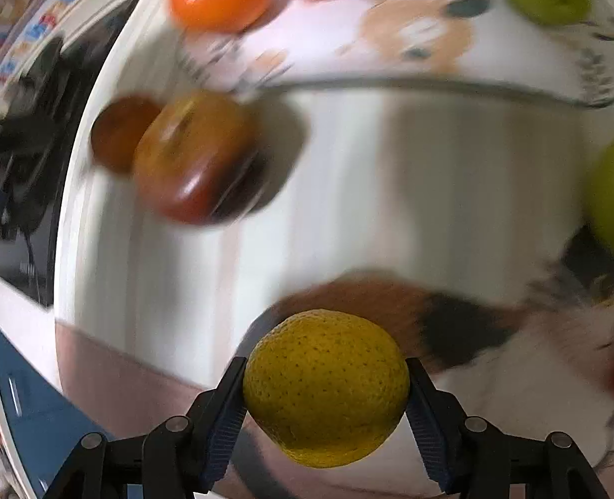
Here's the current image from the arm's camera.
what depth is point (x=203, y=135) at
0.105 m.

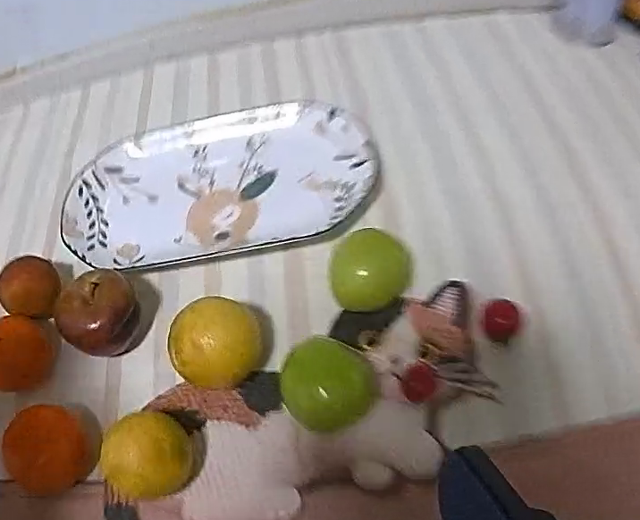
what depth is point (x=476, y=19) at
0.597 m.

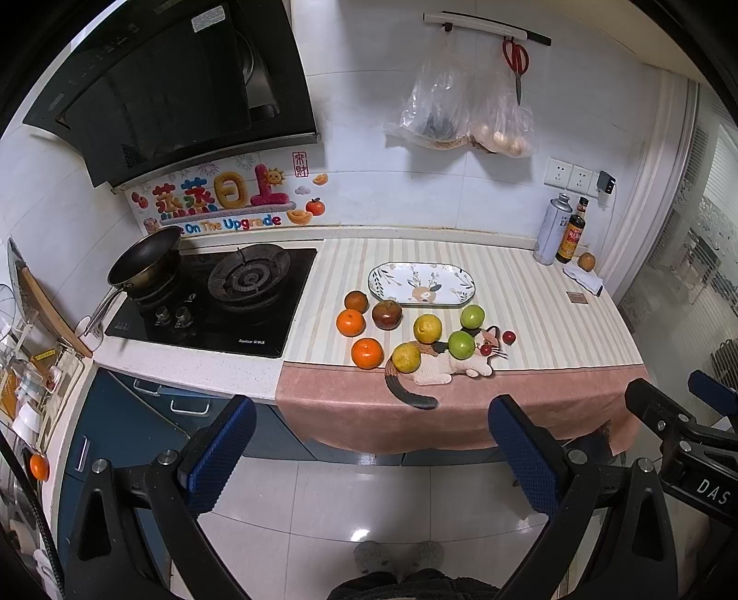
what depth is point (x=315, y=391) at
0.543 m.

